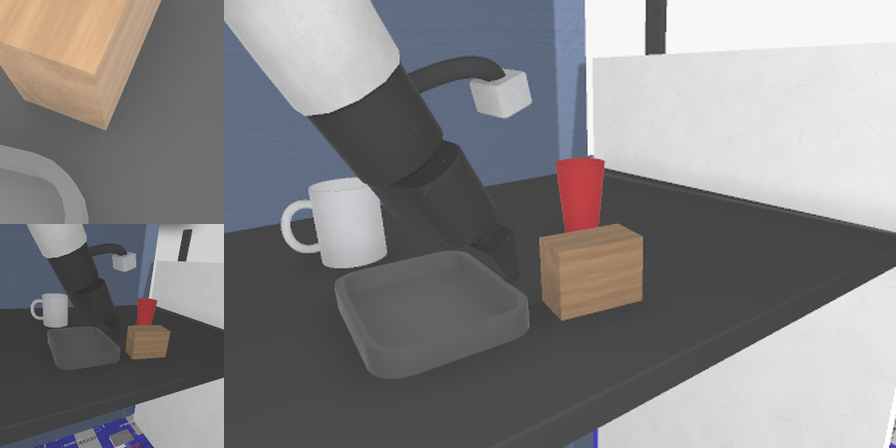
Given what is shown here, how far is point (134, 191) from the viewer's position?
0.633ft

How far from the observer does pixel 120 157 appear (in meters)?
0.199

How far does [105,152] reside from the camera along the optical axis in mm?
200

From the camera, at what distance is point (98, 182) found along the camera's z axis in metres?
0.195

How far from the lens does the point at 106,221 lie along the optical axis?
189 mm

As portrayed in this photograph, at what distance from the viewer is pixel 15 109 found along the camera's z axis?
0.210 metres
